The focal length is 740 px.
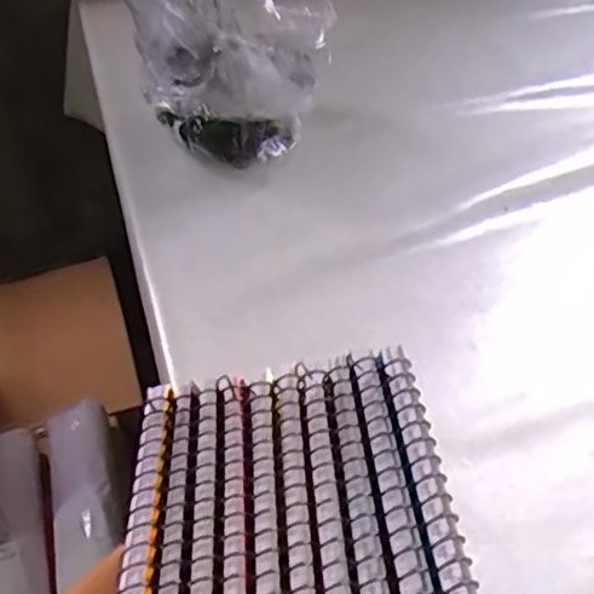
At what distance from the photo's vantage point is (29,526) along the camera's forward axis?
85.0 centimetres

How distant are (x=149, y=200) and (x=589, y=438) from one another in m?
0.460

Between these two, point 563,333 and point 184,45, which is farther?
point 184,45

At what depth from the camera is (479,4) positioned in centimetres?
124.6

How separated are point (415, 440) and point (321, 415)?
0.032 meters

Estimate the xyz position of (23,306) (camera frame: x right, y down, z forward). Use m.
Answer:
(-0.414, 0.014, 1.131)

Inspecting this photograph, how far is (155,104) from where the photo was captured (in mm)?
760

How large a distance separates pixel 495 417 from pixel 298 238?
0.800 feet

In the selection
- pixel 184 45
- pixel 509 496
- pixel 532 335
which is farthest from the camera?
pixel 184 45

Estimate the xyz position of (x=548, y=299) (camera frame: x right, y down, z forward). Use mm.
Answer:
(194, 2, 566)

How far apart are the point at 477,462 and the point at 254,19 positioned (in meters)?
0.512

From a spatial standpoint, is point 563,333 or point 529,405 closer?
point 529,405

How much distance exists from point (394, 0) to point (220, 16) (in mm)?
577

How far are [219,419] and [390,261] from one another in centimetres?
38.9

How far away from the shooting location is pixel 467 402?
1.590 feet

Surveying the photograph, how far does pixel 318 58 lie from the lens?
0.759 m

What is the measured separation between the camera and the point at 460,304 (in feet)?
1.839

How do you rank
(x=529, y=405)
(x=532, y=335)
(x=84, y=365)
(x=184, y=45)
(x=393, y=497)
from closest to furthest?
(x=393, y=497)
(x=529, y=405)
(x=532, y=335)
(x=184, y=45)
(x=84, y=365)

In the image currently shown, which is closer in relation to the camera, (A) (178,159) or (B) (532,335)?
(B) (532,335)

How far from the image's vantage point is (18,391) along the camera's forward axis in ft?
3.531

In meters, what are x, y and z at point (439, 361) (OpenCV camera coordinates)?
(0.099, 0.045, 0.514)

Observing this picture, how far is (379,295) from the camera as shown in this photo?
57.1 centimetres

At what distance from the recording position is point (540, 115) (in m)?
0.760
